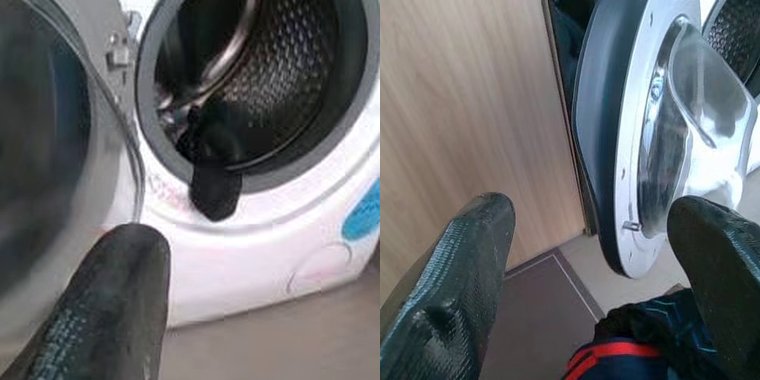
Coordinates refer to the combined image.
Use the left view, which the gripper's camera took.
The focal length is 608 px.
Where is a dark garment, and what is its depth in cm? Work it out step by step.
Pixel: (212, 174)
Opposite edges: (209, 218), (214, 100)
Apparent span = √((214 − 209)² + (218 − 100)²) = 118 px
True span ≈ 17.1 cm
Distance = focal length × true span ÷ apparent span = 608 × 17.1 ÷ 118 = 88.1 cm
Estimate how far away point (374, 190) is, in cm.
96.2
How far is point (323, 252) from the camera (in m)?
0.996
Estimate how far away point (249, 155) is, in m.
0.906
